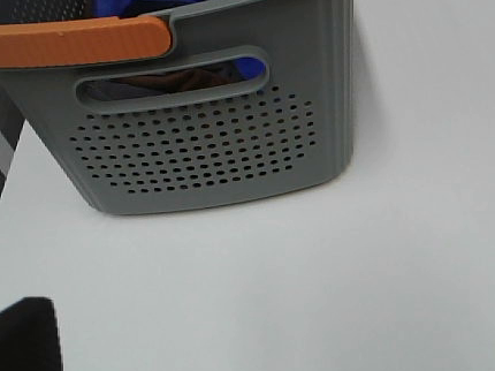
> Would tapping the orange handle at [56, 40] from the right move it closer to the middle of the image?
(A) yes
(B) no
B
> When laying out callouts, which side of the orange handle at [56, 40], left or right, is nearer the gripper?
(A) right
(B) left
A
